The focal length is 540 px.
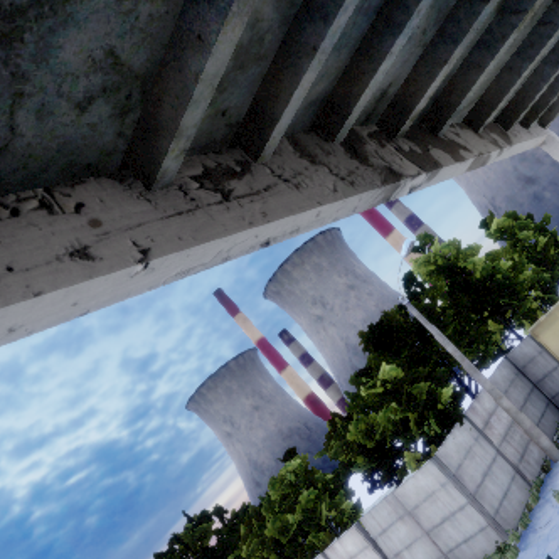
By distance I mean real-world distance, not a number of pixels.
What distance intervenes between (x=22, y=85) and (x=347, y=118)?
2.84 meters

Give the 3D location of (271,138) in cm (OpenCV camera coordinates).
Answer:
(-4, -105, 393)

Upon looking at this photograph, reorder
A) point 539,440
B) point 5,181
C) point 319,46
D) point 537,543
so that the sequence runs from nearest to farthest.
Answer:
point 5,181
point 319,46
point 537,543
point 539,440

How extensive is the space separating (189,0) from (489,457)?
21.6 metres

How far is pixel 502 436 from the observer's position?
21.7 meters

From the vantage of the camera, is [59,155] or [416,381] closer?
[59,155]

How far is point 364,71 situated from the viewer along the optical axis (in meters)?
4.44

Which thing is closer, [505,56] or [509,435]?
[505,56]

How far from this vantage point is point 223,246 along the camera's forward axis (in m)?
3.45

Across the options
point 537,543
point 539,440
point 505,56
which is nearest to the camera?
point 505,56

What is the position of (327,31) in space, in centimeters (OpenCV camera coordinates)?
(31, -162, 333)

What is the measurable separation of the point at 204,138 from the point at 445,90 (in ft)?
11.7

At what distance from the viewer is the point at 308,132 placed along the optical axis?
4.81 meters

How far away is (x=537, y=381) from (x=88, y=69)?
1043 inches

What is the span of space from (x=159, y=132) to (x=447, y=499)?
19.8 meters

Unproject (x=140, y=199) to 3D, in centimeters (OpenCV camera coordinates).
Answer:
(-77, -48, 326)

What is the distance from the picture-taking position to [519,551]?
17.5 metres

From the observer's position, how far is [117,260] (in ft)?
9.51

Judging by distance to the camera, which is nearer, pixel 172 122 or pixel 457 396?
pixel 172 122

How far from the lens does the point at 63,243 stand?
9.28 ft

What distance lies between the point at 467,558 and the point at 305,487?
1226cm

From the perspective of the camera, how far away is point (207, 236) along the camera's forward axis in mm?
3301

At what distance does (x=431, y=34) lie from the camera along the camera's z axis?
497 cm
